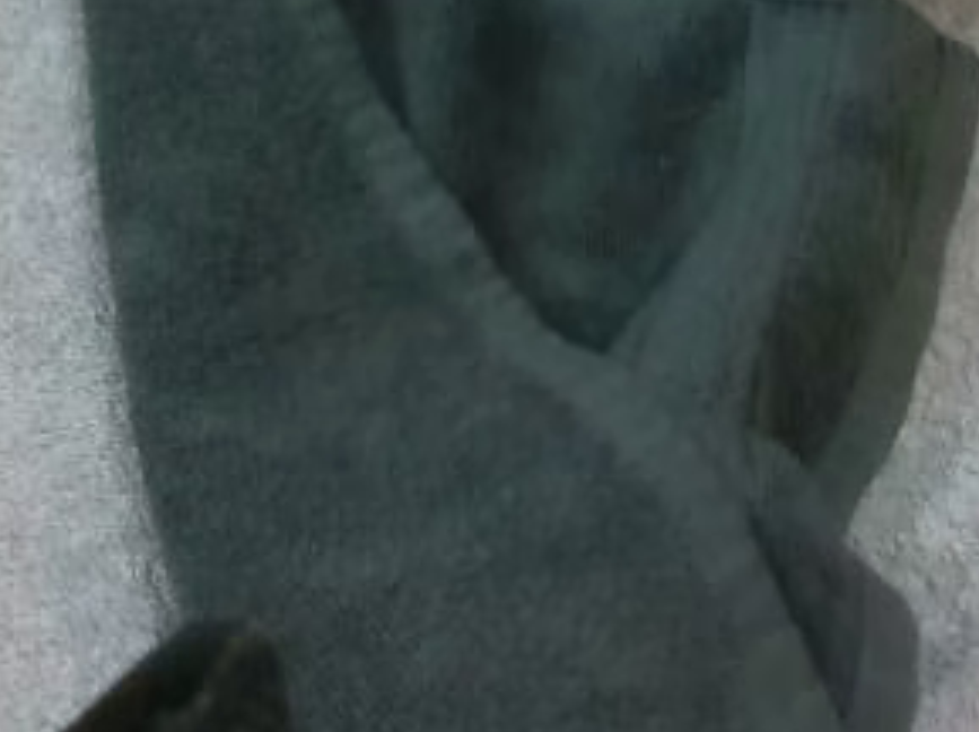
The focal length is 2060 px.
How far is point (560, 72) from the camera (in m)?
0.48
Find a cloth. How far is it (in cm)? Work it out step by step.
Position in the image: (523, 279)
Endpoints: (126, 371), (880, 453)
Span in pixels = √((880 − 126)² + (453 − 371)²) = 758 px
Real span ≈ 16.2 cm
Distance from the camera = focal length × real span ÷ span in pixels = 2060 × 16.2 ÷ 758 = 44.0 cm
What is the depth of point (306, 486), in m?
0.41
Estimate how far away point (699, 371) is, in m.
0.44
